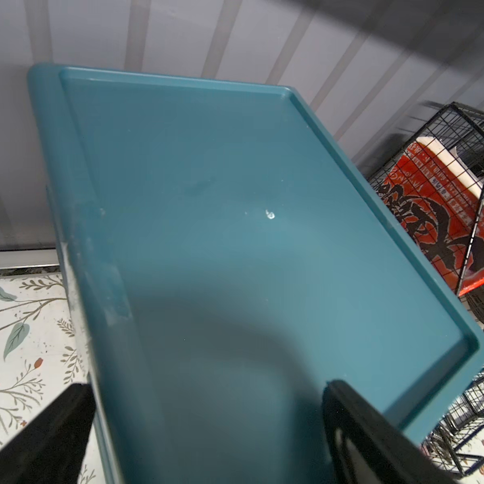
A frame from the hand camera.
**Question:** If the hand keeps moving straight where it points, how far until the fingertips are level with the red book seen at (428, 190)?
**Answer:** 22.4 centimetres in the pointing direction.

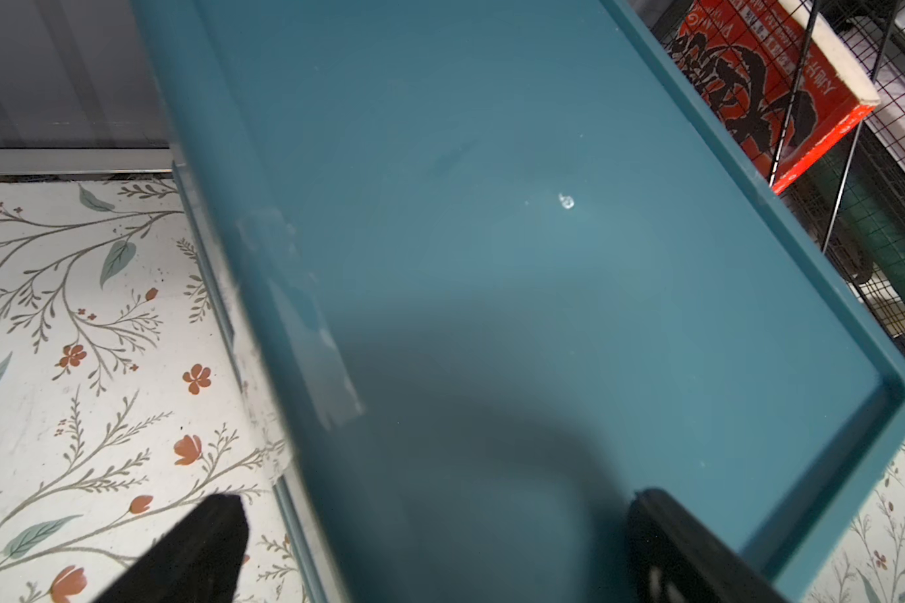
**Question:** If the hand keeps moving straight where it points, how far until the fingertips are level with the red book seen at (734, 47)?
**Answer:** 28.1 centimetres in the pointing direction.

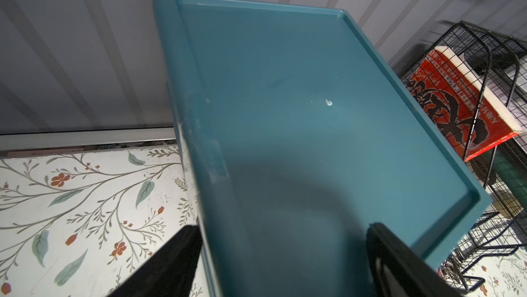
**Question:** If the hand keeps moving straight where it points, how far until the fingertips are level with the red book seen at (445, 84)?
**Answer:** 22.2 centimetres in the pointing direction.

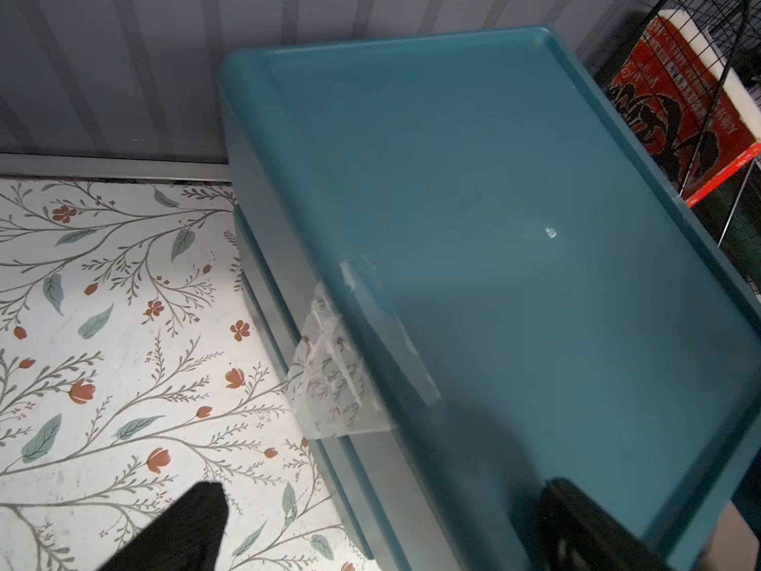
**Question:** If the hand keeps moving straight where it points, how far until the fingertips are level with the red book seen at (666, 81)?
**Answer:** 28.4 centimetres in the pointing direction.

